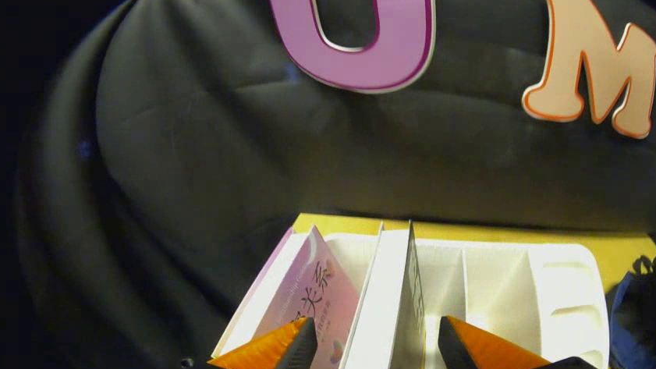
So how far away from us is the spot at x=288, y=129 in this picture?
The image puts the spot at x=288, y=129 at a depth of 39.7 cm.
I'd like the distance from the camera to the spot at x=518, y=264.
Along the camera's viewing axis, the spot at x=518, y=264 is 22.2 cm out.
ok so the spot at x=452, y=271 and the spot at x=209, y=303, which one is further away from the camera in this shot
Between the spot at x=452, y=271 and the spot at x=209, y=303, the greater distance from the camera belongs to the spot at x=209, y=303.
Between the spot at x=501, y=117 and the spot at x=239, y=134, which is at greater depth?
Of the spot at x=501, y=117 and the spot at x=239, y=134, the one with the larger depth is the spot at x=239, y=134.
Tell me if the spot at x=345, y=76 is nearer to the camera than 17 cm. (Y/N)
N
